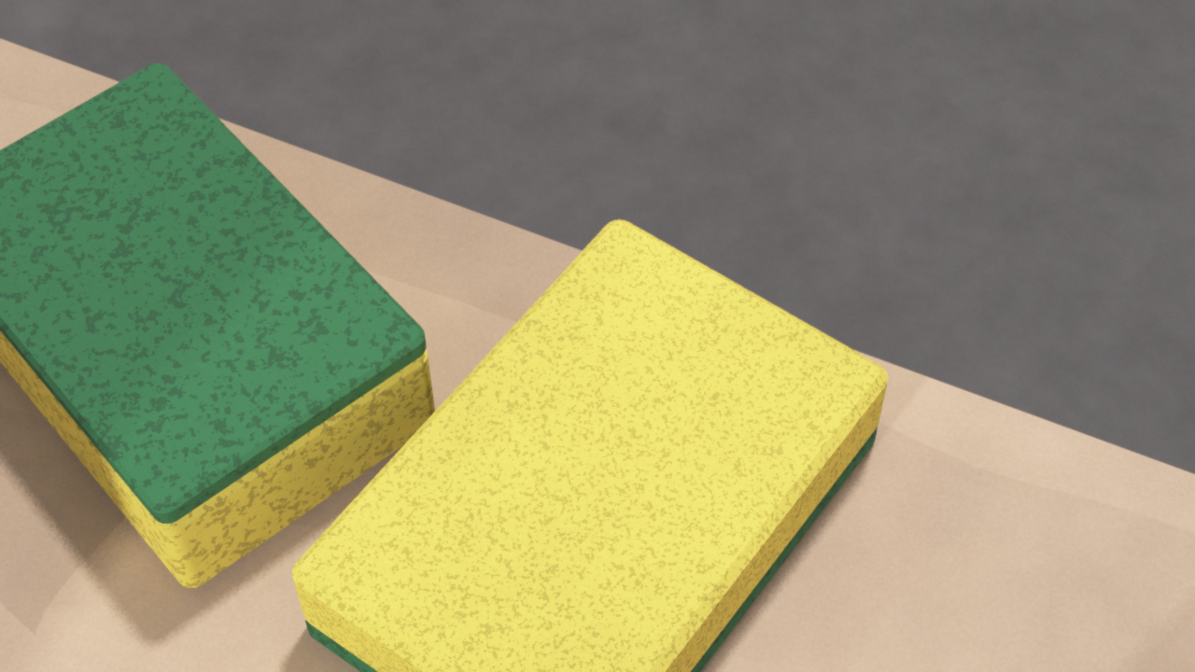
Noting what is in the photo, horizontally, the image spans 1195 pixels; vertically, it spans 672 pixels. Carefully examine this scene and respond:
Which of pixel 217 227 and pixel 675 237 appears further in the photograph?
pixel 675 237

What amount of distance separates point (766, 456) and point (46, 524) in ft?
0.492

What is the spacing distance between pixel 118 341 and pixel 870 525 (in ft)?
0.517

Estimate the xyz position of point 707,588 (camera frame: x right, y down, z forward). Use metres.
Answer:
(0.021, 0.047, 0.364)

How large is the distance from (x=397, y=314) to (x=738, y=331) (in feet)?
0.228

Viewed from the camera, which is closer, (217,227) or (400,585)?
(400,585)

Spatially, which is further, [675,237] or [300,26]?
[300,26]

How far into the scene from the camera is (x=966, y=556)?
0.397 metres

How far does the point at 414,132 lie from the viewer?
1.538m

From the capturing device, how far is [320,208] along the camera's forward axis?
17.68 inches

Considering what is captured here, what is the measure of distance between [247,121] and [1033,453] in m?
1.209

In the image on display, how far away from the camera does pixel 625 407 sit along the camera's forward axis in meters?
0.387

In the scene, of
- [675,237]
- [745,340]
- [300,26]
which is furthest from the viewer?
[300,26]

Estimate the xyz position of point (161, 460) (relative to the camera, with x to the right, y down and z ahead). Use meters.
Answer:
(-0.084, 0.024, 0.371)

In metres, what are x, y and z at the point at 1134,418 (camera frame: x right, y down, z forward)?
(0.383, 0.059, 1.382)

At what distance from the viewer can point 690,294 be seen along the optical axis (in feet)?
1.320

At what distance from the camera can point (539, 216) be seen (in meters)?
1.489

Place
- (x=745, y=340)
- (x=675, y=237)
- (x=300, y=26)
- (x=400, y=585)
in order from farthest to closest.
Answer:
(x=300, y=26)
(x=675, y=237)
(x=745, y=340)
(x=400, y=585)

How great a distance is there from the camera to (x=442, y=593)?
1.192 ft

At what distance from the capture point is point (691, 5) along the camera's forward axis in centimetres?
161.6

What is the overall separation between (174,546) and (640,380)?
9.7 cm

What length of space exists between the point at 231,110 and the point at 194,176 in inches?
45.99

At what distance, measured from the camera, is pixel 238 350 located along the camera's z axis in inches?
15.19
